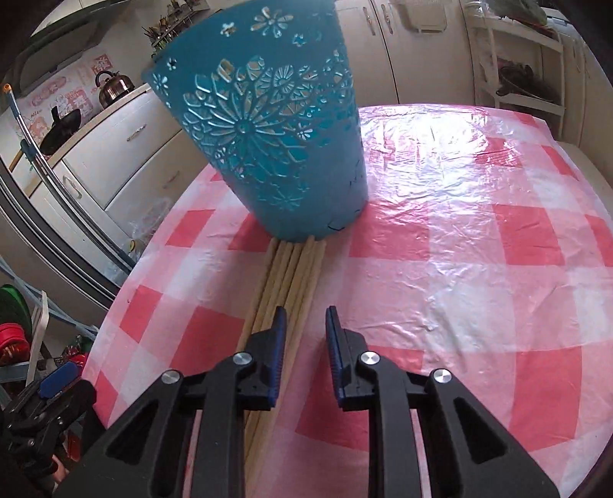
Input: How far is the spot at pixel (179, 164) from the spot at pixel (308, 261)?
a. 267 centimetres
b. 130 centimetres
Output: b
Input: Say whether the spot at pixel (487, 258) sits closer to the lens than the spot at pixel (494, 192) does.
a. No
b. Yes
Output: b
Input: I'm wondering how far the spot at pixel (227, 223) is from the spot at pixel (267, 137).
a. 9 centimetres
b. 14 centimetres
c. 23 centimetres
Output: b
Input: From where the camera stands, is the spot at pixel (179, 164) or the spot at pixel (308, 261) closer?
a. the spot at pixel (308, 261)
b. the spot at pixel (179, 164)
Output: a
